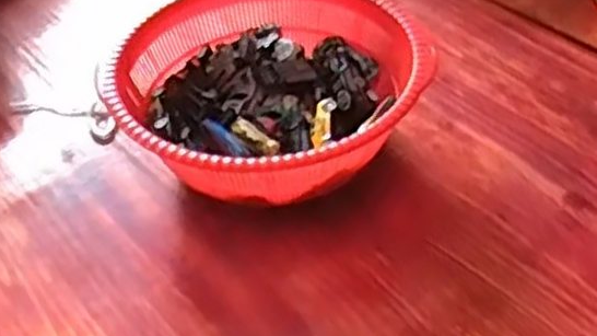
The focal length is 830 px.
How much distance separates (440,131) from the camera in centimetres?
68.2

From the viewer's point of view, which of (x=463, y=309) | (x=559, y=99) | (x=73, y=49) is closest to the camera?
(x=463, y=309)

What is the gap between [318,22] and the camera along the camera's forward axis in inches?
28.03

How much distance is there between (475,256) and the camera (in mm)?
585

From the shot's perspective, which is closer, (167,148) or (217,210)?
(167,148)

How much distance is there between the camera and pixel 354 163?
22.70 inches

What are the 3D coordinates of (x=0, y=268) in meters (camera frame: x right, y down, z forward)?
(-0.210, 0.070, 0.607)

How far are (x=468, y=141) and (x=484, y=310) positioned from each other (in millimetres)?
166

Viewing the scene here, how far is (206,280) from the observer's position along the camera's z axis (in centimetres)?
58.6

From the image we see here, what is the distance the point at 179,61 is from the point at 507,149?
10.89 inches

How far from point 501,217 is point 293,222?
154 millimetres

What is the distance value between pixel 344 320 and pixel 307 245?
0.072 meters

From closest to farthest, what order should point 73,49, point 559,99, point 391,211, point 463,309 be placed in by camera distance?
1. point 463,309
2. point 391,211
3. point 559,99
4. point 73,49

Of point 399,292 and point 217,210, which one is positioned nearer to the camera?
point 399,292

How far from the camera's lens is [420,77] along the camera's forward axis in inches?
23.35

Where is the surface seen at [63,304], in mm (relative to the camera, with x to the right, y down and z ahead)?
(-158, 92, 580)

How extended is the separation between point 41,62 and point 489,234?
46.0cm

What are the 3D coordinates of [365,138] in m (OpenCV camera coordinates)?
(0.046, -0.020, 0.570)

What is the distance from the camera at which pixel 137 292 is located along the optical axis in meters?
0.583

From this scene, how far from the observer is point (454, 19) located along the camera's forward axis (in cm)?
80.4

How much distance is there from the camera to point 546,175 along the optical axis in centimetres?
63.8

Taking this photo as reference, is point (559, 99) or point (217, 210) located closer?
point (217, 210)

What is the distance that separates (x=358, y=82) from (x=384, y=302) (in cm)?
17.3
